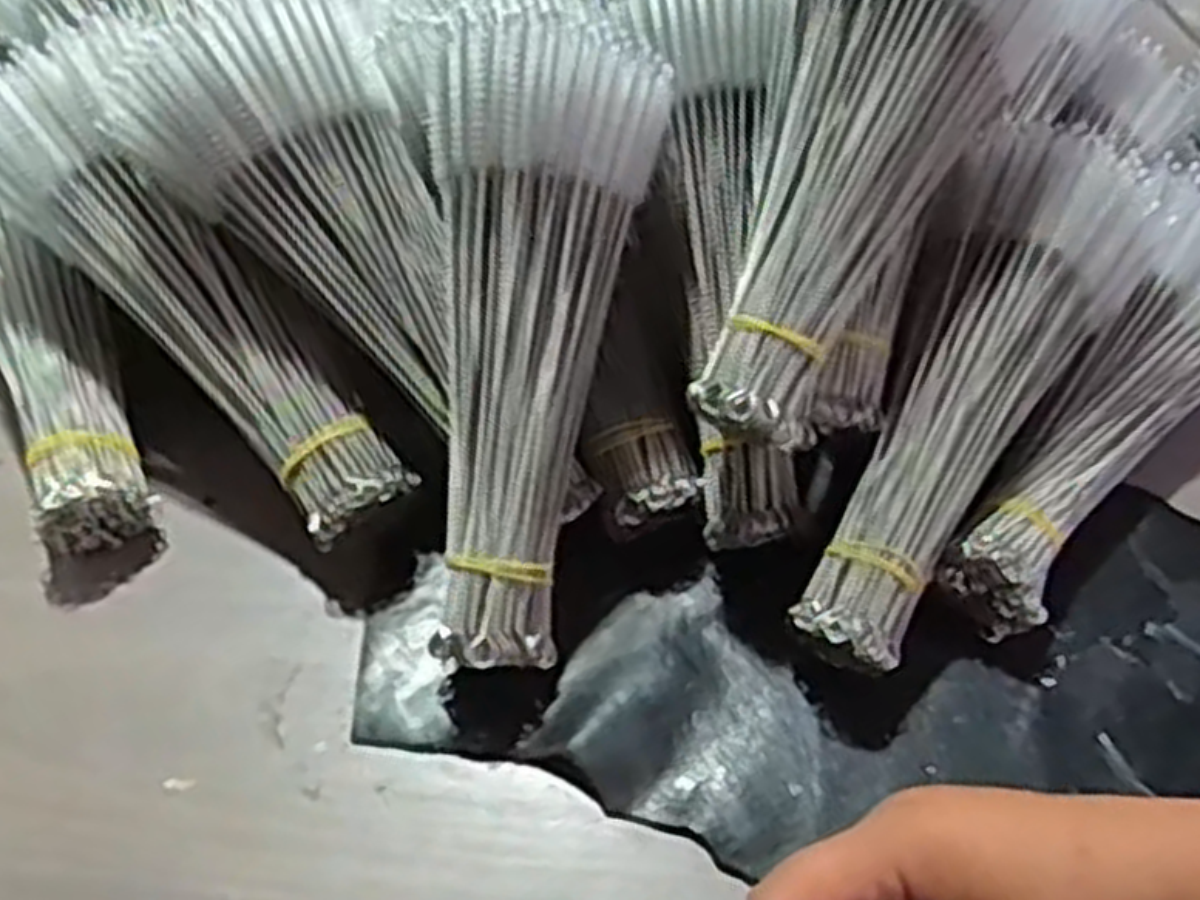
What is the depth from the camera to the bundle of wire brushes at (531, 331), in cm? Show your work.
Opposite edges: (594, 8), (451, 657)
Physical size across the view ≈ 25.3 cm
Apparent size = √((594 − 451)² + (657 − 8)²) = 665 px
Focal length ≈ 1230 px
Distance = focal length × physical size / apparent size = 1230 × 25.3 / 665 = 46.8 cm
